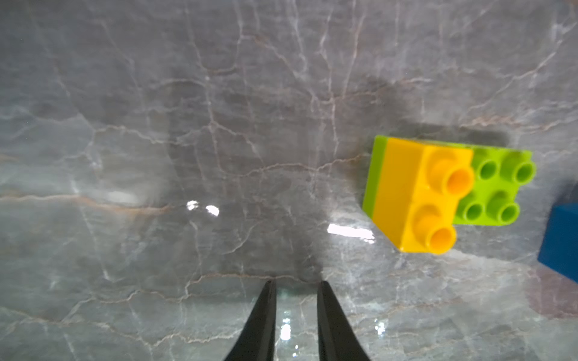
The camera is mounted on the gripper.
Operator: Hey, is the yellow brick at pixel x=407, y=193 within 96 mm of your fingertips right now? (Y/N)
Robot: Y
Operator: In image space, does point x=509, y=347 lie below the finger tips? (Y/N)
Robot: Y.
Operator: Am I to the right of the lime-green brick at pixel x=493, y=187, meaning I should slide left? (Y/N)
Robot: N
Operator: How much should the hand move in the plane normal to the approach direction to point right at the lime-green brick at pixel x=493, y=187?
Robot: You'd move 7.7 cm to the right and 5.0 cm up.
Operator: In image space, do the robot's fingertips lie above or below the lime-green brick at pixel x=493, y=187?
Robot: The robot's fingertips appear below the lime-green brick at pixel x=493, y=187 in the picture.
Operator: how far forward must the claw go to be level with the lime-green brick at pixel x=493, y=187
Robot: That'd be 0.5 cm.
